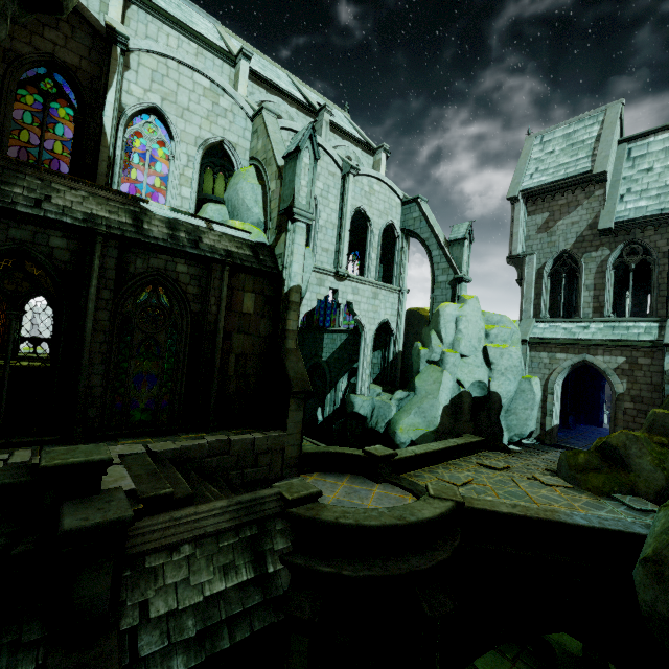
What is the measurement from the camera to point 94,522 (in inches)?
194

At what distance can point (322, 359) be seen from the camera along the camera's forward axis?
1157 inches

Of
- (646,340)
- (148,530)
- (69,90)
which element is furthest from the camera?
(69,90)

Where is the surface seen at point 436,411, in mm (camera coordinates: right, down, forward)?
(5284, 3984, 17344)

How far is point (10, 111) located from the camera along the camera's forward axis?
1102cm

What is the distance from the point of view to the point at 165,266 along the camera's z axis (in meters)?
10.4

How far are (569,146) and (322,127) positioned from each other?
16198 millimetres

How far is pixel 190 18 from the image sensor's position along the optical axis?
2002cm

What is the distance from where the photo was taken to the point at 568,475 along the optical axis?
44.4 ft

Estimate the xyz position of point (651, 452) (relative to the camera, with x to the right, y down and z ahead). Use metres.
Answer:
(11.90, 4.41, 12.55)

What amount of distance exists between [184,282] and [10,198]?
4386 millimetres

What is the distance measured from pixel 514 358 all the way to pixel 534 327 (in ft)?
14.1

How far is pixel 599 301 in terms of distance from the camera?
19141 millimetres

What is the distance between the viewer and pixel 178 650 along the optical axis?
5.45 m

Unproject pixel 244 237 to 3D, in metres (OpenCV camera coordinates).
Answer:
(-3.53, -3.77, 13.05)

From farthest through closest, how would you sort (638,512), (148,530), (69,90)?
1. (69,90)
2. (638,512)
3. (148,530)

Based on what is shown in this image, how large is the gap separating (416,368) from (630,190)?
1572 centimetres

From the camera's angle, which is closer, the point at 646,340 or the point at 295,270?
the point at 295,270

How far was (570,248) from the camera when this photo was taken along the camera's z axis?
20.5m

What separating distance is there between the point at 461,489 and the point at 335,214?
51.4 feet

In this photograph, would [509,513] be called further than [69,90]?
No

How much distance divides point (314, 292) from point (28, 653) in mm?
15989
